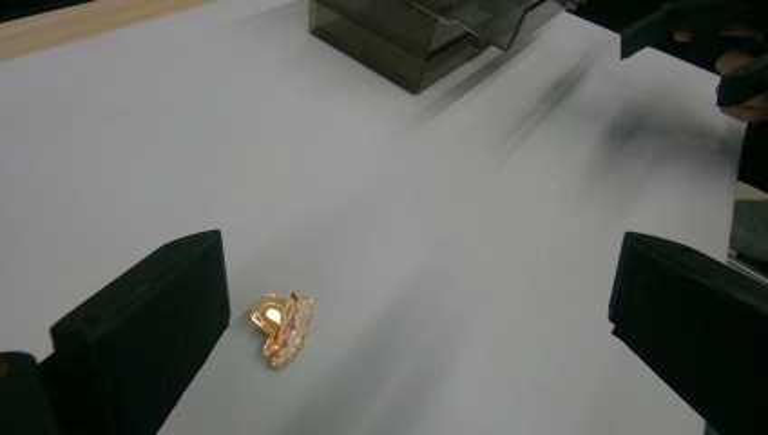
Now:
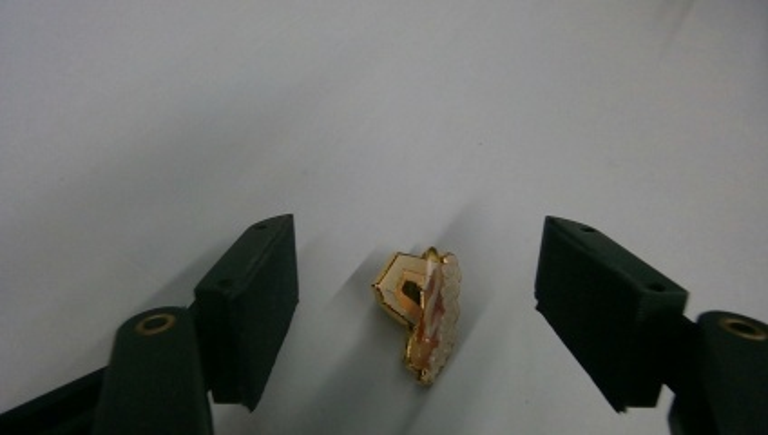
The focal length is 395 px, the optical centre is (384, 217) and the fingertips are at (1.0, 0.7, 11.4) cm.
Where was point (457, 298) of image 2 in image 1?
[308, 323]
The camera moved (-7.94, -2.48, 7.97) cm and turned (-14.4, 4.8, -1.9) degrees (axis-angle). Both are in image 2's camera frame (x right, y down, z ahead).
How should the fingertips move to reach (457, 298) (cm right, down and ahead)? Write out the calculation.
Match in image 1: (308, 323)
Lens distortion: small
With the camera's turn undone = (308, 323) rotated by (14.4, -4.8, 1.9) degrees = (274, 219)
Parallax in x = 274 - 457 = -183 px
Pixels from centre = 274 - 384 = -110 px
Depth = (focal length * move right - pixels from centre * move ahead) / parallax = (395 * (-7.94) - (-110) * 7.97) / (-183) = (-3136.3 - (-876.7)) / (-183) = -2259.6 / (-183) = 12.3 cm
Right of the camera = (x - centre x) * depth / focal length = (457 - 384) * 12.3 / 395 = 2.3 cm
Down from the camera = (y - centre y) * depth / focal length = (298 - 217) * 12.3 / 395 = 2.5 cm
From the fingertips = (right, down, depth) - fingertips = (2.3, 2.5, 12.3) - (1.0, 0.7, 11.4) = (1.3, 1.8, 0.9) cm
Between the fingers? no
